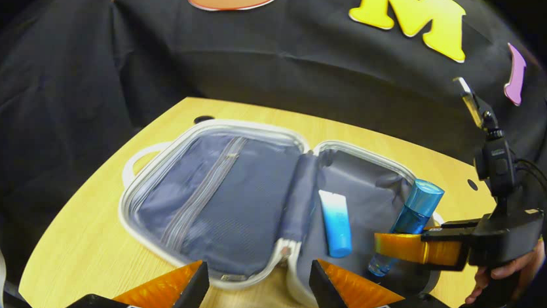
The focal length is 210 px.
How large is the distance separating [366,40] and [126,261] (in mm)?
647

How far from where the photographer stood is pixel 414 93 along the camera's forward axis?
1.451ft

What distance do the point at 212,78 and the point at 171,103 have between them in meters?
0.17

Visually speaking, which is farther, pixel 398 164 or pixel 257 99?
pixel 257 99

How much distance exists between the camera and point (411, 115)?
48.4 cm

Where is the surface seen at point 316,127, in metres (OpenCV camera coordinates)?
(0.108, -0.076, 0.508)

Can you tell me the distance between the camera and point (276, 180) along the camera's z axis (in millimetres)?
278

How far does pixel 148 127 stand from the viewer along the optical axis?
16.64 inches

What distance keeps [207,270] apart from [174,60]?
0.58 metres

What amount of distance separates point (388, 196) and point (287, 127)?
0.928ft

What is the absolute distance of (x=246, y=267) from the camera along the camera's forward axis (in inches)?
7.01

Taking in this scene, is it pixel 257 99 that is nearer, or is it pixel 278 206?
pixel 278 206

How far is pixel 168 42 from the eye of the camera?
448mm

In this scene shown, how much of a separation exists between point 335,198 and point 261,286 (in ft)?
0.55

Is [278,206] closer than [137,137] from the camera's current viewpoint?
Yes

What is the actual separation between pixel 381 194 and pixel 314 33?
1.388 ft

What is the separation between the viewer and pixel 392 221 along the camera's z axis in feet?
0.97

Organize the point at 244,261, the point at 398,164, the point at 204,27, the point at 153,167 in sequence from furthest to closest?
the point at 204,27 > the point at 398,164 > the point at 153,167 > the point at 244,261

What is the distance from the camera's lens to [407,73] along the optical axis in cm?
41.5

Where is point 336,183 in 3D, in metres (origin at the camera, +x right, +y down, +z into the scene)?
(0.110, 0.057, 0.346)

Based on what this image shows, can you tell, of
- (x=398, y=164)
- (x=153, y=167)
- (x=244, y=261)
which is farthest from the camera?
(x=398, y=164)

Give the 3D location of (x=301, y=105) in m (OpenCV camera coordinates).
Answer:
(0.074, -0.145, 0.532)

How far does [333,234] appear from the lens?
0.23 meters
